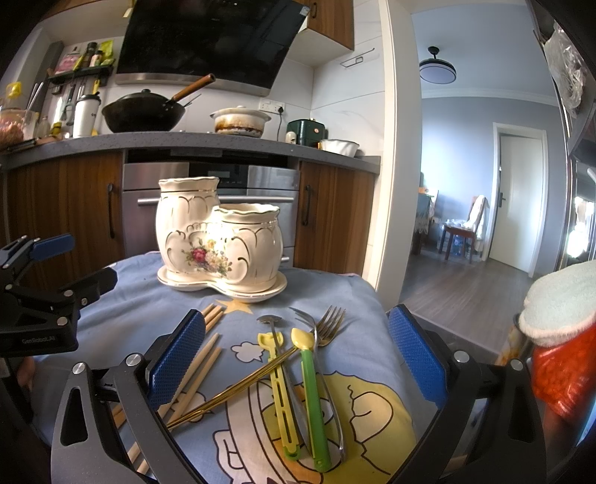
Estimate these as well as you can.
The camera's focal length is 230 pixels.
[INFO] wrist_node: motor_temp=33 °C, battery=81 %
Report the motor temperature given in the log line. 33 °C
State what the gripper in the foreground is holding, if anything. Nothing, its jaws are open
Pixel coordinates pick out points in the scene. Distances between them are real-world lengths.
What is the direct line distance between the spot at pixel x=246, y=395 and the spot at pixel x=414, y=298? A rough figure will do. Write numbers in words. One hundred fifty-six centimetres.
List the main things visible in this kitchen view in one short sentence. There is a cream floral utensil holder, chopsticks, forks and other cutlery on a blue cloth, with a wok, a pot and an oven behind.
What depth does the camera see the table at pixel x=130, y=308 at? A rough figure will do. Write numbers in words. Twenty-two centimetres.
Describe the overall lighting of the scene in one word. Bright
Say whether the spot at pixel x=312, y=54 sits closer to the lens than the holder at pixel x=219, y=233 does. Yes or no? No.
